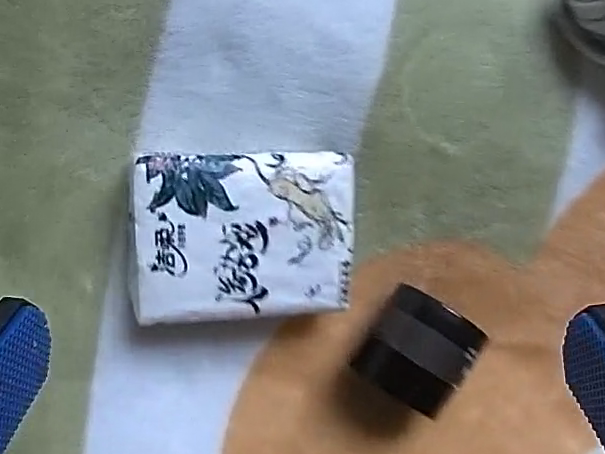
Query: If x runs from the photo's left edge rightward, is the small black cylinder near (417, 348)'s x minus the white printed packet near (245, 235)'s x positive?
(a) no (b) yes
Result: (b) yes
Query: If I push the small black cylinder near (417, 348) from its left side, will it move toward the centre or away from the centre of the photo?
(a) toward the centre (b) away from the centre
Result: (b) away from the centre
